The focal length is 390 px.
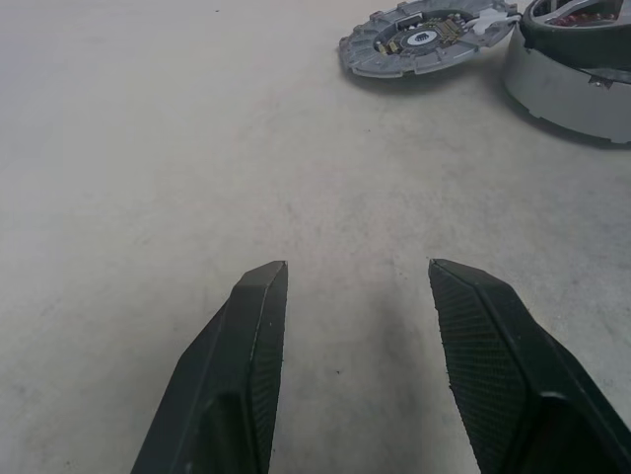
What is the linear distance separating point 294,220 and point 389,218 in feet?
0.112

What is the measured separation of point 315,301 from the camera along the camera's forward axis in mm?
122

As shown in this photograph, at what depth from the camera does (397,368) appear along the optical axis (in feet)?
0.350

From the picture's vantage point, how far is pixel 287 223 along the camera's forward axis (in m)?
0.142

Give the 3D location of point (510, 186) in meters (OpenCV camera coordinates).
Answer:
(0.072, -0.020, 0.145)

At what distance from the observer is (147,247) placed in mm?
139

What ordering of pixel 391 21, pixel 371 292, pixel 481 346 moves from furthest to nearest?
pixel 391 21 > pixel 371 292 > pixel 481 346

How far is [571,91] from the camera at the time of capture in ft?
0.484

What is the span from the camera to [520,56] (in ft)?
0.538

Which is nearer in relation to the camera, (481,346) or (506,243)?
(481,346)

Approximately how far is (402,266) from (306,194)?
0.153 ft

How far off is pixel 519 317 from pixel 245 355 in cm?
4.8

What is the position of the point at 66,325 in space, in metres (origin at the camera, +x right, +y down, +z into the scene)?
(-0.078, 0.027, 0.122)

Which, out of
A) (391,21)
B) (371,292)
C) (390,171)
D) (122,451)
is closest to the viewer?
(122,451)

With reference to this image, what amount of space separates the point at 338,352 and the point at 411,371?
2.1cm

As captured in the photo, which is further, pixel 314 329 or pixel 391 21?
pixel 391 21

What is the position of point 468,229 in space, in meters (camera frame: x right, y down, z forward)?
(0.053, -0.003, 0.134)

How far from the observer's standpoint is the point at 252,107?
0.186 meters

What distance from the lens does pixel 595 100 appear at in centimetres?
14.3

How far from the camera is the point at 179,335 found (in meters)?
0.117

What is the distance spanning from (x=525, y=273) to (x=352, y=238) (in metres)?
0.056

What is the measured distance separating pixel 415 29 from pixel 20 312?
8.56 inches

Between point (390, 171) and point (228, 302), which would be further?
point (390, 171)
